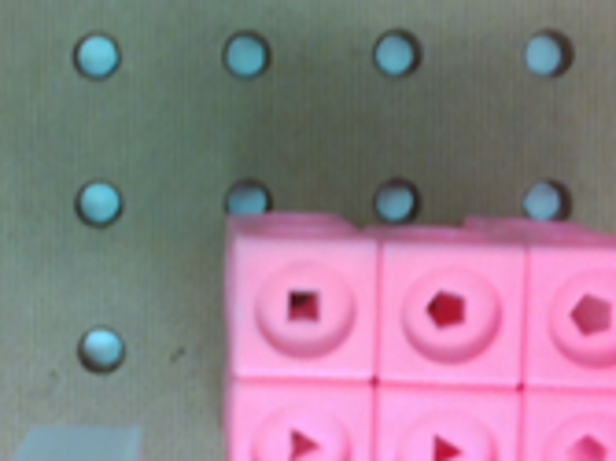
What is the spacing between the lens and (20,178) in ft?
0.616

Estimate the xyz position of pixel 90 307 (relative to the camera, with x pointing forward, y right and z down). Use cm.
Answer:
(19.1, -3.7, 1.3)

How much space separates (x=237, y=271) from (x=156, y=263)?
41 mm

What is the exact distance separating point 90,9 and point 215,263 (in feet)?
0.158

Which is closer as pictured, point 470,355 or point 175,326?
point 470,355

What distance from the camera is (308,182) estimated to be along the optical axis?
19.2 centimetres

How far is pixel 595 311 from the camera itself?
0.162 m

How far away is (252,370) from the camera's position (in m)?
0.154

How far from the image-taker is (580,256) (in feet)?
0.515

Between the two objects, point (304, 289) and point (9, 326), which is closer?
point (304, 289)

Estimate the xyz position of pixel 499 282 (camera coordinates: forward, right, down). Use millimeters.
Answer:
(156, 26, 7)

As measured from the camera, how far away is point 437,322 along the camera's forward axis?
0.160 metres

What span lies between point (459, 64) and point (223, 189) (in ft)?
0.147

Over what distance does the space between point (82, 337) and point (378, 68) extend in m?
0.068

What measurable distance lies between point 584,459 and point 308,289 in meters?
0.046

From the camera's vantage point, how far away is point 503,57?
193 mm

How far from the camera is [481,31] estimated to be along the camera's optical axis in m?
0.192

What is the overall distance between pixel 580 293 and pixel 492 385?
0.017 m

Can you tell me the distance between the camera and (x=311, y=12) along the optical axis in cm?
18.9

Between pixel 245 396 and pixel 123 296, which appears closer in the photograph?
pixel 245 396

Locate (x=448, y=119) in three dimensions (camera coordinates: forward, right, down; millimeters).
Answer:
(193, 24, -19)
